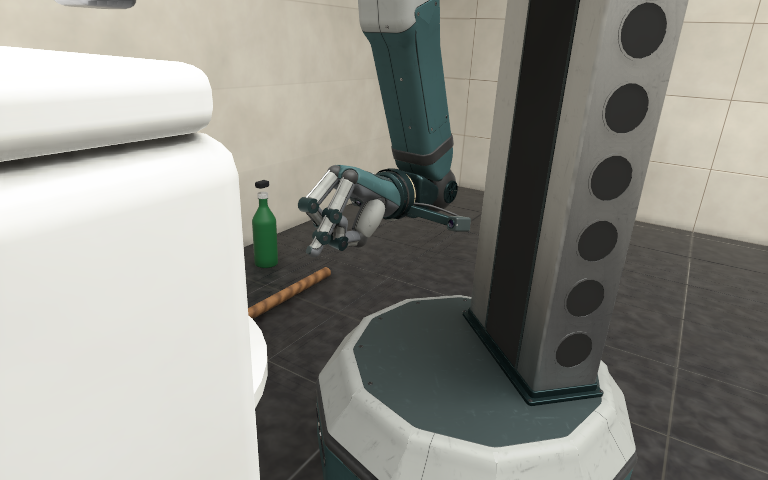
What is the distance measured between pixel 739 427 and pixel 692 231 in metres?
1.457

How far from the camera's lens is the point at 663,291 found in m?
1.736

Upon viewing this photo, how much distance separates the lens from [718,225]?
7.448ft

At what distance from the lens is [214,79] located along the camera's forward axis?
1.651 meters

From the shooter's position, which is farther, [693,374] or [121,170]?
[693,374]

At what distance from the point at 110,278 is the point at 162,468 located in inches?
5.41

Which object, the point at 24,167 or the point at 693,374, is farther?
the point at 693,374

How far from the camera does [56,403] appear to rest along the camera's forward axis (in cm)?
24.3

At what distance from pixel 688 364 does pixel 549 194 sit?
37.24 inches

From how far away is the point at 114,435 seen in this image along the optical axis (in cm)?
27.5

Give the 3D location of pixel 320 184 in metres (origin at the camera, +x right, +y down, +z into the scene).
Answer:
(-0.067, -0.059, 0.526)

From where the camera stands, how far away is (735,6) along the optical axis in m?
2.011

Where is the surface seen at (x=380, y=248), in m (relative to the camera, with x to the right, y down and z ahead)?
(-0.014, 0.034, 1.992)

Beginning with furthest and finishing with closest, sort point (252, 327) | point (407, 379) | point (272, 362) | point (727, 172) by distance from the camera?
point (727, 172) → point (272, 362) → point (407, 379) → point (252, 327)

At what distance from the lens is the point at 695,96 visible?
85.49 inches

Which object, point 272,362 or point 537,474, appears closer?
point 537,474

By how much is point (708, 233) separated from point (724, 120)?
1.684 feet

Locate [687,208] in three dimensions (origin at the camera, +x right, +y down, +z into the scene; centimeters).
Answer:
(142.0, -14.7, 231.6)

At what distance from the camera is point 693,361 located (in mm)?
1348

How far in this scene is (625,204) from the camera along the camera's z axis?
2.246ft

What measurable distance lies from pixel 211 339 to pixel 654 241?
2285mm

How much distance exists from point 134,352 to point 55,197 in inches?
3.78

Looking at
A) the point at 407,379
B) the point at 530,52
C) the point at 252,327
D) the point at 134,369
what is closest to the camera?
the point at 134,369
